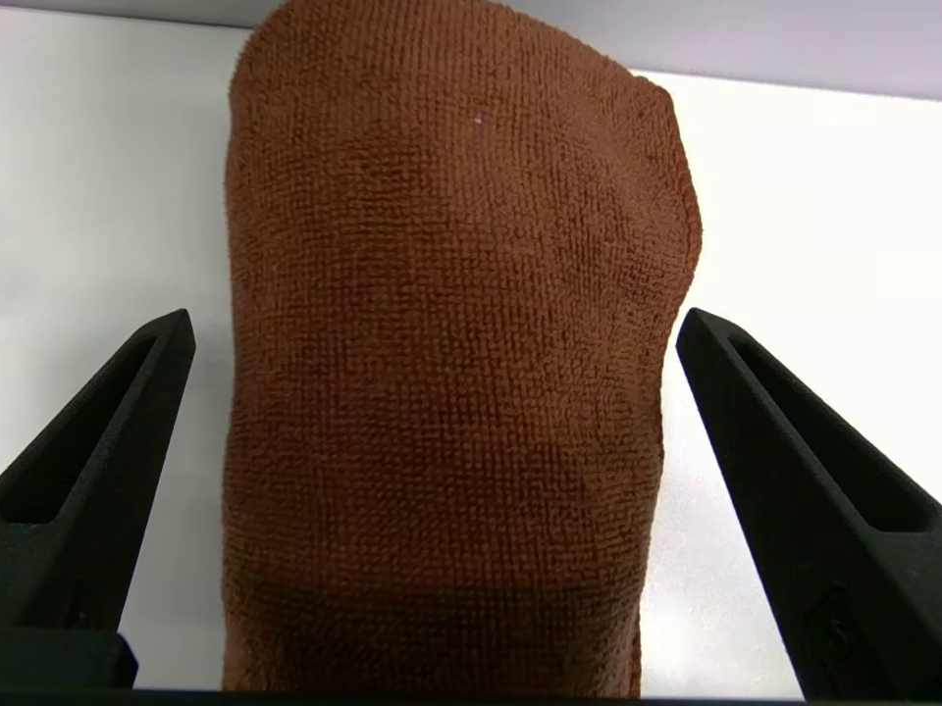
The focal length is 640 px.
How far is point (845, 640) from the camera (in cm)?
7.3
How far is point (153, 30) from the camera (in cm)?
15.7
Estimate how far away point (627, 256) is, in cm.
9.6
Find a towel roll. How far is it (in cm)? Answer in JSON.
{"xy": [453, 373], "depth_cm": 8.5}
